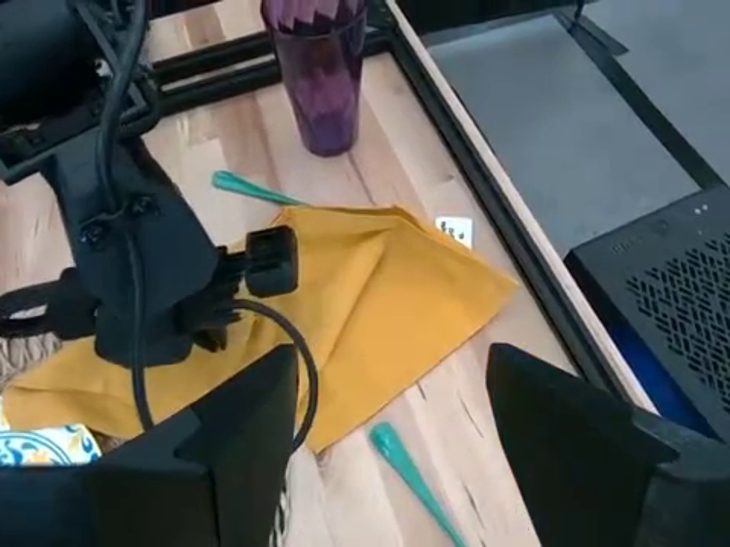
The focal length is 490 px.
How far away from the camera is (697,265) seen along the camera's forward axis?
2.058 feet

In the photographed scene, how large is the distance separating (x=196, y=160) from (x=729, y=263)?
25.68 inches

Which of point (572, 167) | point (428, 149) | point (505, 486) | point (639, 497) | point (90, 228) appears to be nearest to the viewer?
point (639, 497)

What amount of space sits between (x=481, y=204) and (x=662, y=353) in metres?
0.285

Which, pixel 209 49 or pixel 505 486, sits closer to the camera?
pixel 505 486

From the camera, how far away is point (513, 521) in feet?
1.206

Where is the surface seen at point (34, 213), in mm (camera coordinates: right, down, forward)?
(-356, -65, 512)

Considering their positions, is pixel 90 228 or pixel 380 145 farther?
pixel 380 145

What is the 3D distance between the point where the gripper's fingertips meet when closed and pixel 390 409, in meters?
0.314

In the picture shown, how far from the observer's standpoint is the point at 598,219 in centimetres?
132.8

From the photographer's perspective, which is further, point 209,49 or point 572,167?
point 572,167

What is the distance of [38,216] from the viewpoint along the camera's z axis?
50.9cm

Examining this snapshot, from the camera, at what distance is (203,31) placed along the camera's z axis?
64.3cm

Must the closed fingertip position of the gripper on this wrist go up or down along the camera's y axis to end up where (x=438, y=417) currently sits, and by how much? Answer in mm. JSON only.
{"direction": "down", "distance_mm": 98}

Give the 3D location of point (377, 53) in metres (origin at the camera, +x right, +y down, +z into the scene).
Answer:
(0.015, -0.271, 0.612)

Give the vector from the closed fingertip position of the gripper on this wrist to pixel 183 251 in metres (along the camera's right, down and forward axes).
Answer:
(-0.095, -0.030, 0.129)

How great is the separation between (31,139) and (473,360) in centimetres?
35.0

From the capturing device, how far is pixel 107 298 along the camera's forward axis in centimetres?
23.5

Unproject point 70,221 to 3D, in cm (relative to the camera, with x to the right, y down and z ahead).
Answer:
(-13.2, -2.4, 21.5)

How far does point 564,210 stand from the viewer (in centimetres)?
134.6

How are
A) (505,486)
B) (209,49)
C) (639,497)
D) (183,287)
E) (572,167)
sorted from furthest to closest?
(572,167) → (209,49) → (505,486) → (183,287) → (639,497)

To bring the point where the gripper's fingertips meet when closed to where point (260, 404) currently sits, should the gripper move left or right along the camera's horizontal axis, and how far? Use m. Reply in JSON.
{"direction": "left", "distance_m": 0.021}

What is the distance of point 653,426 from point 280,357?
62 millimetres

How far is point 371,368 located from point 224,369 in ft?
0.418

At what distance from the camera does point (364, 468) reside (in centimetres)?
38.7

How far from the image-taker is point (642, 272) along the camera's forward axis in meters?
0.624

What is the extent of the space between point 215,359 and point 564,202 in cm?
117.7
